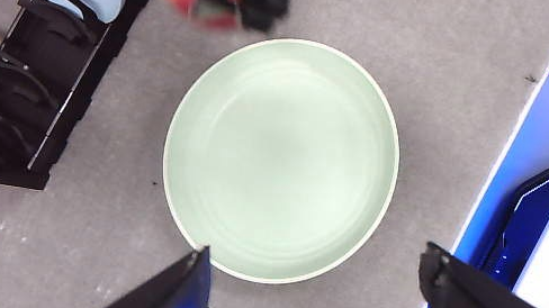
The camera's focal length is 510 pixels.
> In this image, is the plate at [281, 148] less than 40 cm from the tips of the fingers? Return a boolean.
True
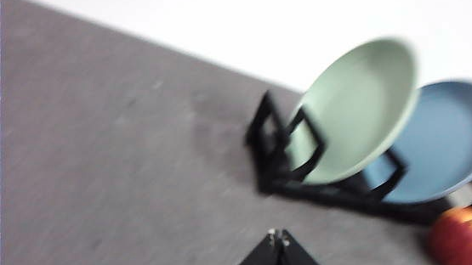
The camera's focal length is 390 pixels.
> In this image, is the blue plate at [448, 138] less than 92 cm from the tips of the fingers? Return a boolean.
True
